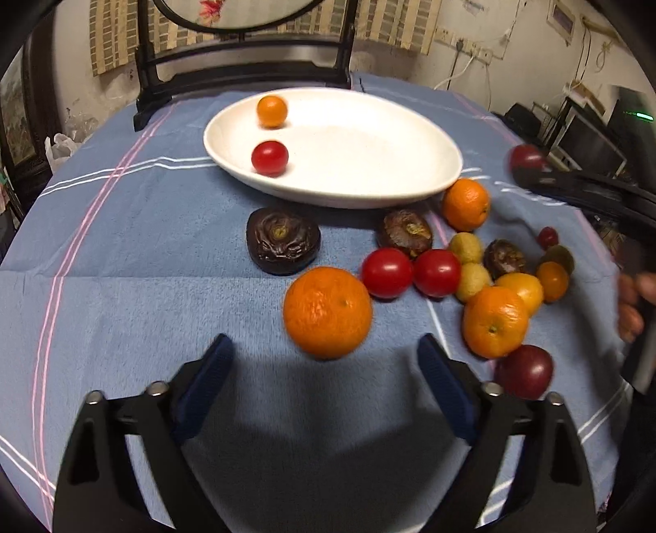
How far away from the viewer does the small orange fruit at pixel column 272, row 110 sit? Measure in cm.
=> Approximately 22.4 cm.
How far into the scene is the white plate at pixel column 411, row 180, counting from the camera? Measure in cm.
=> Around 21.3 cm.
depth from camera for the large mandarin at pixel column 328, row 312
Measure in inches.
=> Looks like 4.2 in.
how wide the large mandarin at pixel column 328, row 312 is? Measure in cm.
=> The large mandarin at pixel column 328, row 312: about 4.2 cm.
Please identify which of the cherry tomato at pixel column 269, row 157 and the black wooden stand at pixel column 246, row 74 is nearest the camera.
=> Pretty sure it's the cherry tomato.
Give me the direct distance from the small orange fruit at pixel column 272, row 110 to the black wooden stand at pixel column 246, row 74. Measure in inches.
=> The distance is about 7.5 in.
